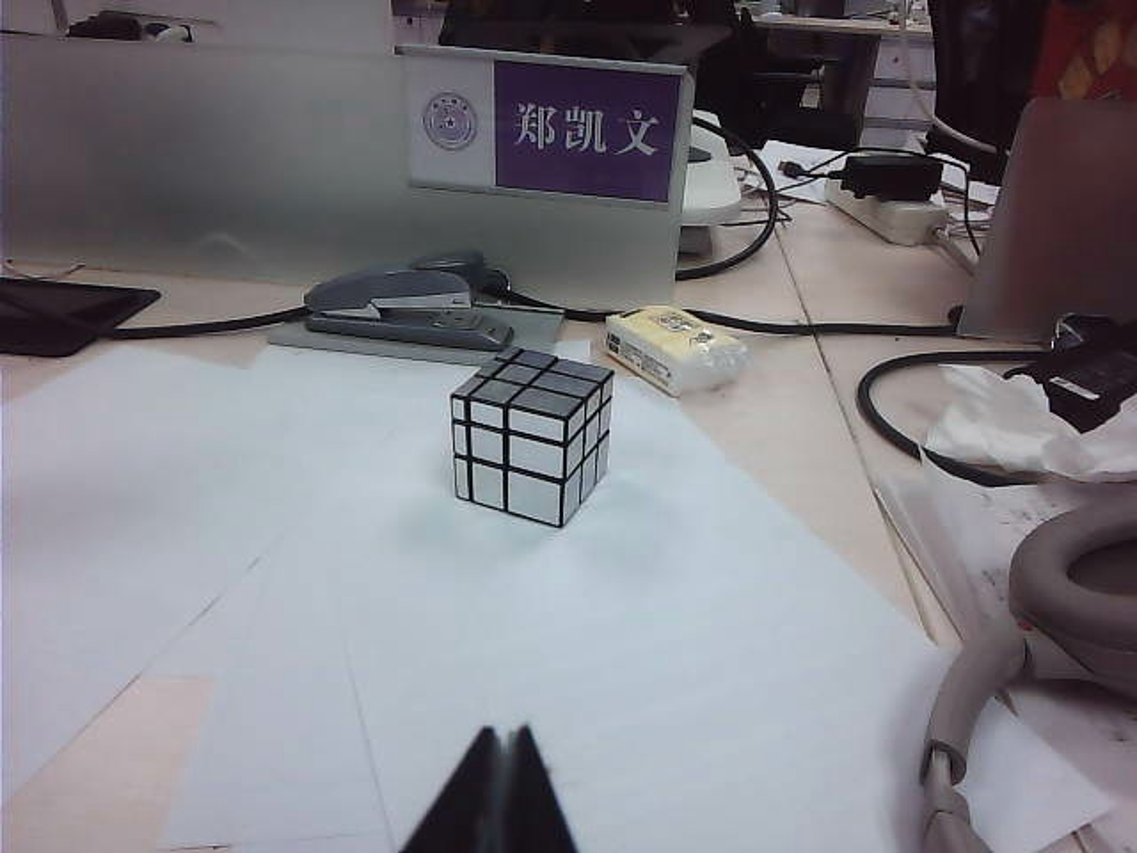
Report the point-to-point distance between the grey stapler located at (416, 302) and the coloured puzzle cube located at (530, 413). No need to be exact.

207 mm

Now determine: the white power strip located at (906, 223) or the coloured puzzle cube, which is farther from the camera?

the white power strip

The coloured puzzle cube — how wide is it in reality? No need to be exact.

78 mm

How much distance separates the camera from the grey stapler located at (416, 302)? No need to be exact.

524 mm

